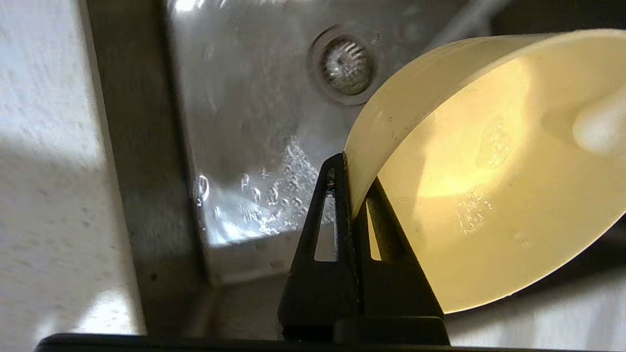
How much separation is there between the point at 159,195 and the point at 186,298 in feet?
0.383

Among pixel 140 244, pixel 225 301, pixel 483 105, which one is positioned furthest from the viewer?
pixel 225 301

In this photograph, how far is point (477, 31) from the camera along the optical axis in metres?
0.486

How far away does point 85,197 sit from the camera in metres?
0.185

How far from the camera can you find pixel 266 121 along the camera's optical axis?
43.6cm

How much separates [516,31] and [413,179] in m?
0.411

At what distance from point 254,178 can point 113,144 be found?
9.36 inches

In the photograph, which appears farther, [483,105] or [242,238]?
[242,238]

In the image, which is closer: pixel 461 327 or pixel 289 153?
pixel 461 327

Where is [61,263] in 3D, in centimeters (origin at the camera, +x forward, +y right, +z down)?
(18.5, -14.9, 4.9)

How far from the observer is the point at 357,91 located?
1.513 feet

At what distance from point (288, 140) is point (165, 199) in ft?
0.617

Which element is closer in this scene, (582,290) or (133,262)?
(133,262)

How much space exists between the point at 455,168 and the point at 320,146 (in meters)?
0.283

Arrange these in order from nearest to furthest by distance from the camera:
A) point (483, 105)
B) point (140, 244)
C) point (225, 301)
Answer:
point (483, 105) < point (140, 244) < point (225, 301)

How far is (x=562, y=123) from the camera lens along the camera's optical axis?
14.9cm

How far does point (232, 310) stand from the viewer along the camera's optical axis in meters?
0.349

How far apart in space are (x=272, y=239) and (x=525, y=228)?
317mm

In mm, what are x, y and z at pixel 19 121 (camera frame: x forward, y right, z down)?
(176, -166, -33)

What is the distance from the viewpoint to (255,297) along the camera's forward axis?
368 mm

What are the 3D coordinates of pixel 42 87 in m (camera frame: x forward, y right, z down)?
(0.179, -0.155, -0.053)

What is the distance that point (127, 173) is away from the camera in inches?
8.59

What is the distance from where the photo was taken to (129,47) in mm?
265
